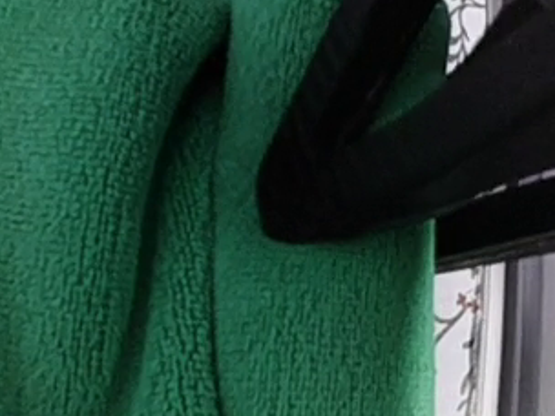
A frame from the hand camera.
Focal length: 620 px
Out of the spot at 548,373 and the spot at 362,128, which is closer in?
The spot at 362,128.
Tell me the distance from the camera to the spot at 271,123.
9.5 cm.
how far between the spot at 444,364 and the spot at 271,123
8.5 cm.
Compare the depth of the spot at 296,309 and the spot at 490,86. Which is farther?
The spot at 296,309.
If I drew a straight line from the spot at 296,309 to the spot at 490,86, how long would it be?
4.0 cm.
